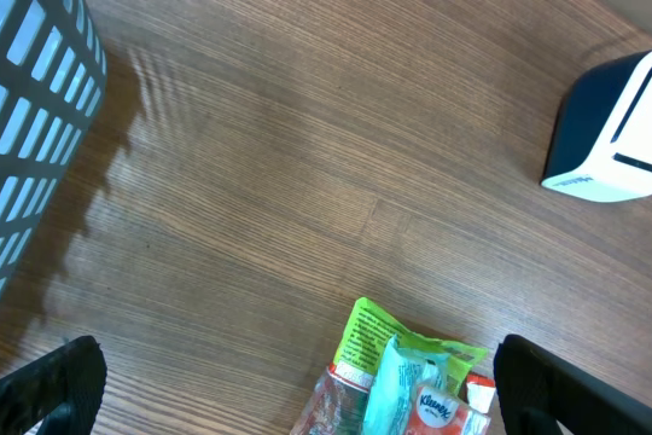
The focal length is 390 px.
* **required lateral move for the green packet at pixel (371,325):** right
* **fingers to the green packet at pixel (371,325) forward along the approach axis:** 19.1 cm
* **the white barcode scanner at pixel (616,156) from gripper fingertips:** 36.7 cm
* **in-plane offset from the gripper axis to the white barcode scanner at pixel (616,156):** right 26.8 cm / down 2.6 cm
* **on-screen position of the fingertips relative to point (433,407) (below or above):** above
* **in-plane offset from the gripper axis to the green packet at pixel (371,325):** right 6.0 cm / down 15.8 cm
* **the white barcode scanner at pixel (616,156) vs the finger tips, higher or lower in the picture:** higher
